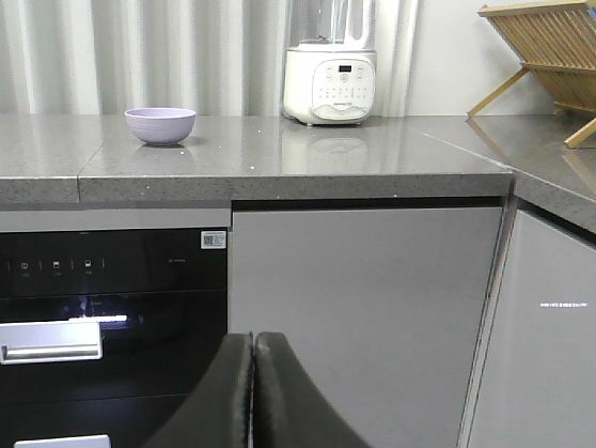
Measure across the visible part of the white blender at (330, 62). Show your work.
Real size ≈ 21.0 cm
Endpoints: (285, 62), (374, 62)
Size in the image = 374 − 285 = 89 px
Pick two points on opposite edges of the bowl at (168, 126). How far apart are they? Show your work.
Real size ≈ 11.5 cm
Endpoints: (129, 126), (192, 126)
Size in the image = 192 − 129 = 63 px
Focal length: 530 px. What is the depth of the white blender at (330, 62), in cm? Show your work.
Depth = focal length × real size ÷ size in the image = 530 × 21.0 ÷ 89 = 125.1 cm
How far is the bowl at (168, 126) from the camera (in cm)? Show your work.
Depth = focal length × real size ÷ size in the image = 530 × 11.5 ÷ 63 = 96.7 cm
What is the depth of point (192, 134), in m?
1.125
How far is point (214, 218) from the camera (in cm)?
84.1
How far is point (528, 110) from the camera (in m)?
1.489
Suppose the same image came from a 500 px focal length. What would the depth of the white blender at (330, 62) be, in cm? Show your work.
Depth = focal length × real size ÷ size in the image = 500 × 21.0 ÷ 89 = 118.0 cm
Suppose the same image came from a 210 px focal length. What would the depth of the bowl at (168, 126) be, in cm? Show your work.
Depth = focal length × real size ÷ size in the image = 210 × 11.5 ÷ 63 = 38.3 cm
